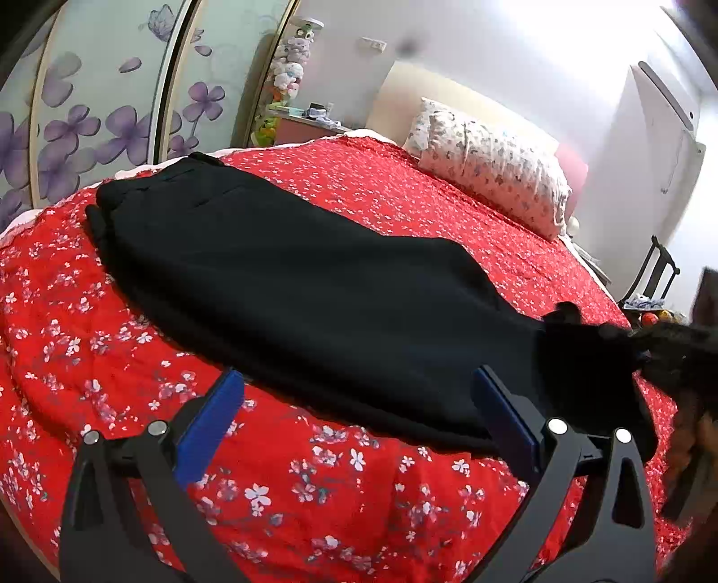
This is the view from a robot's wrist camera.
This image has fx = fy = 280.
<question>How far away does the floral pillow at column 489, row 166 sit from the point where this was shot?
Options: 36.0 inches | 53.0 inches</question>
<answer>36.0 inches</answer>
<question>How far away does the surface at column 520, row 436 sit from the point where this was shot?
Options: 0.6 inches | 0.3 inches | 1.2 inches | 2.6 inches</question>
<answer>2.6 inches</answer>
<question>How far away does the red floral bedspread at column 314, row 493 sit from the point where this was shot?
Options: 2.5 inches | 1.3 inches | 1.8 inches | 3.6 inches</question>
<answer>3.6 inches</answer>
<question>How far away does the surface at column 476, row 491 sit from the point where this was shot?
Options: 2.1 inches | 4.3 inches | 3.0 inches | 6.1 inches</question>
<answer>4.3 inches</answer>
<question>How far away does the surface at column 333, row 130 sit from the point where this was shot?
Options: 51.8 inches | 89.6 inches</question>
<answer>51.8 inches</answer>
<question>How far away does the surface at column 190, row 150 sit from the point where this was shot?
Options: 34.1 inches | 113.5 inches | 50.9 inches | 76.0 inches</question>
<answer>50.9 inches</answer>
